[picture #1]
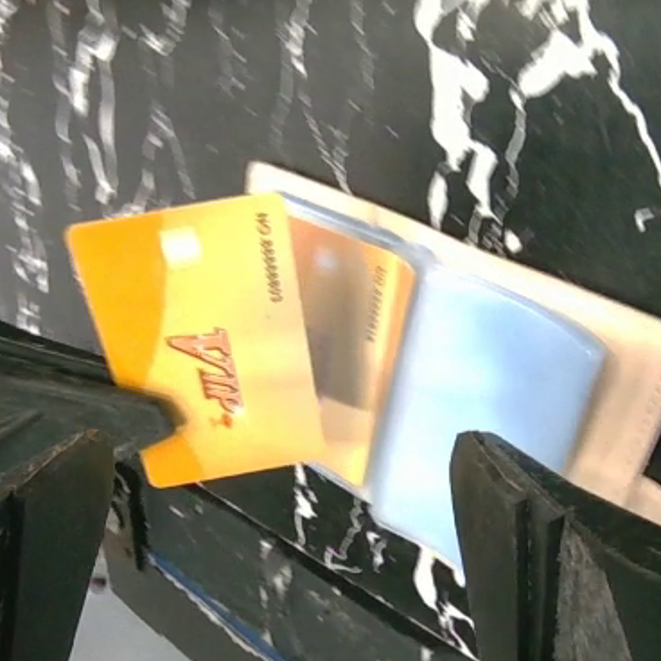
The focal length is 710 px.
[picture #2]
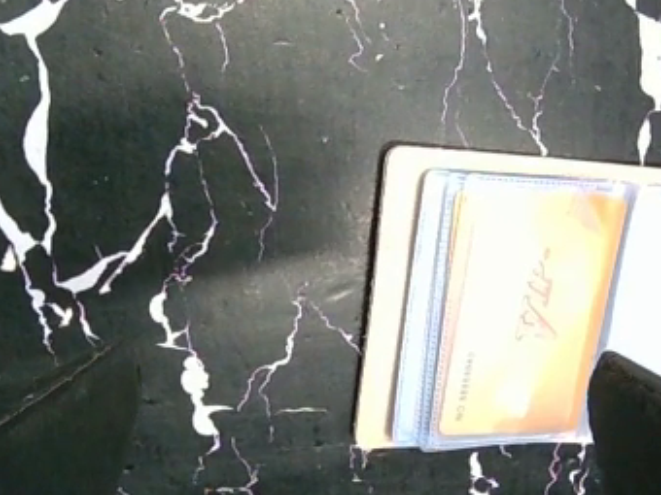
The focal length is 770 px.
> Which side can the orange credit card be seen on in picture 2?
right
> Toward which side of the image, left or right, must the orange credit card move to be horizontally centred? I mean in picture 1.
right
